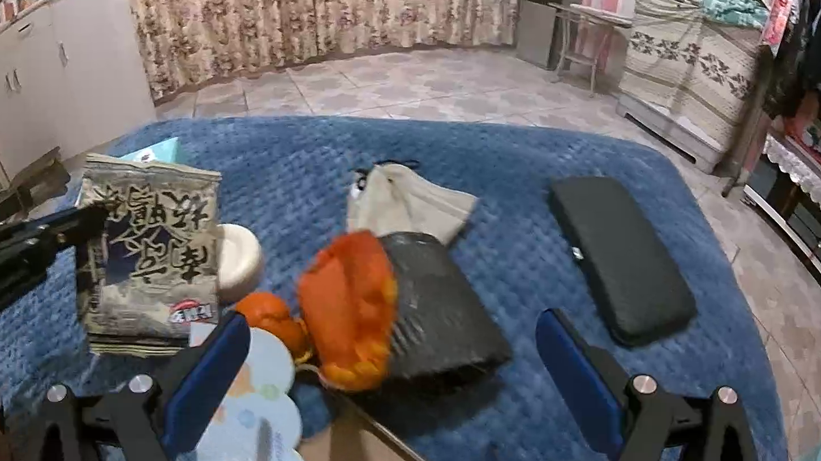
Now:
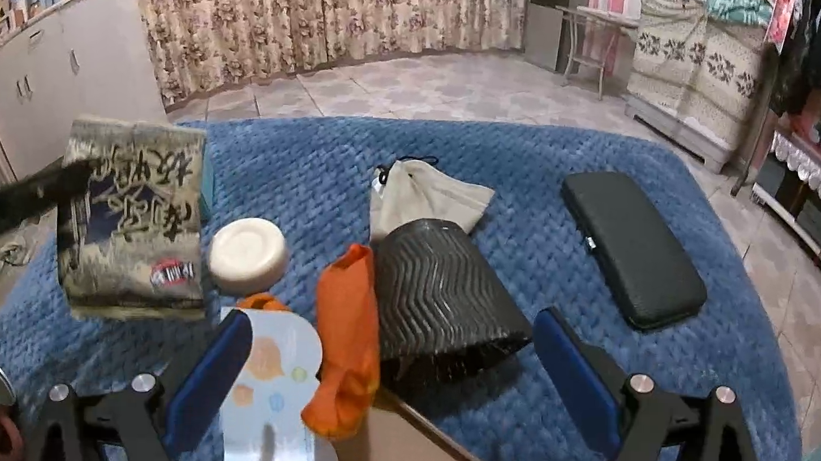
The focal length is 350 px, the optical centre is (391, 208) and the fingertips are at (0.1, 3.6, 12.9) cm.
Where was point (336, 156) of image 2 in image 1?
[317, 157]
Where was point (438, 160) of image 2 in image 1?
[419, 164]
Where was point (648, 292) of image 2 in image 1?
[634, 304]
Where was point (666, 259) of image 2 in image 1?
[653, 269]
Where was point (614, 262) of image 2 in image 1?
[600, 273]
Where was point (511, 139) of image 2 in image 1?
[497, 141]
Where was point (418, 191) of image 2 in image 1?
[397, 198]
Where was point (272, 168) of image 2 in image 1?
[251, 169]
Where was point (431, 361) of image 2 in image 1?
[405, 382]
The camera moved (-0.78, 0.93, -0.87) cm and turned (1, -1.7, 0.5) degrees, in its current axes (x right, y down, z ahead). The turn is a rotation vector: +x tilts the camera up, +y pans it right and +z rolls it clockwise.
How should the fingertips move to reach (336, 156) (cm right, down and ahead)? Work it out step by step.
Same point in image 1: (317, 157)
Lens distortion: small
With the camera's turn undone = (317, 157) rotated by (-1, 1.7, -0.5) degrees = (328, 164)
Parallax in x = 328 - 336 = -8 px, too small to triangulate
Depth by eye ≈ 32.4 cm
Right of the camera = (x - centre x) × depth / focal length = (336 - 391) × 32.4 / 350 = -5.1 cm
Down from the camera = (y - centre y) × depth / focal length = (156 - 208) × 32.4 / 350 = -4.8 cm
From the fingertips = (right, down, depth) - fingertips = (-5.1, -4.8, 32.4) - (0.1, 3.6, 12.9) = (-5.2, -8.4, 19.5) cm
Between the fingers? no
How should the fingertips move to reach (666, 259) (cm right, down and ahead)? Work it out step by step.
Same point in image 1: (653, 269)
Lens distortion: too large to triangulate
Depth by eye ≈ 19.6 cm
Right of the camera ≈ 20.3 cm
Down from the camera ≈ 3.8 cm
From the fingertips = (right, down, depth) - fingertips = (20.3, 3.8, 19.6) - (0.1, 3.6, 12.9) = (20.2, 0.2, 6.7) cm
Between the fingers? no
